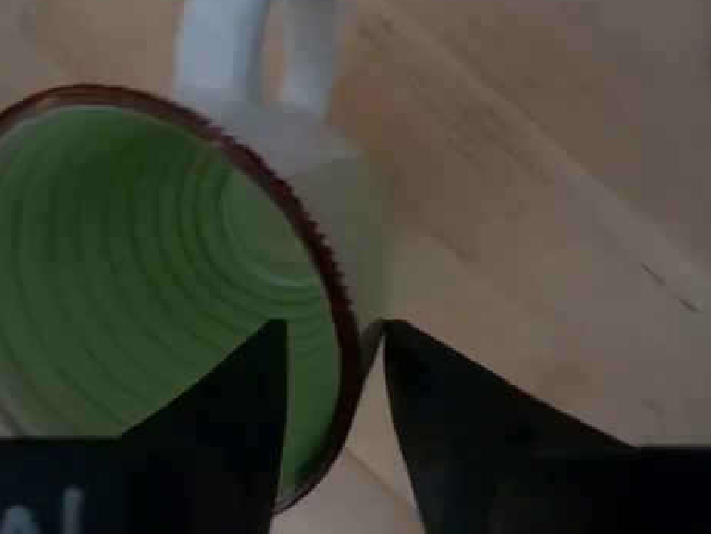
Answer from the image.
In the camera's view, shifting the gripper which way, left or right, would widen the sideways gap to the green mug at pixel [163, 223]?
A. left
B. right

B

If you crop this photo a little at a time from the top edge, which of the white handle at pixel [231, 76] or the green mug at pixel [163, 223] gets cut off first?
A. the white handle
B. the green mug

A

Suppose the green mug at pixel [163, 223] and the white handle at pixel [231, 76] traded spots. Would the green mug at pixel [163, 223] then be farther from the camera than the white handle at pixel [231, 76]?
A. no
B. yes

A

